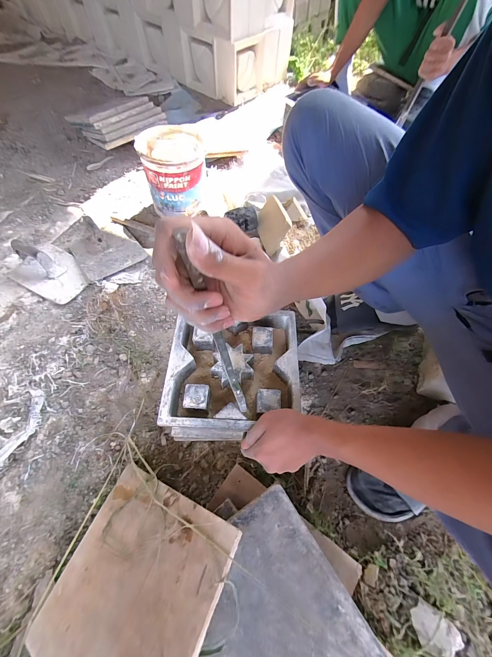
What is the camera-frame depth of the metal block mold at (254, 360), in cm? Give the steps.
Edge pixels: (163, 383), (300, 383)
Physical span across the view ~ 24.8 cm
Apparent span = 300 - 163 = 137 px
Focal length ~ 260 px
Depth = focal length * physical span / apparent span = 260 * 24.8 / 137 = 47.1 cm
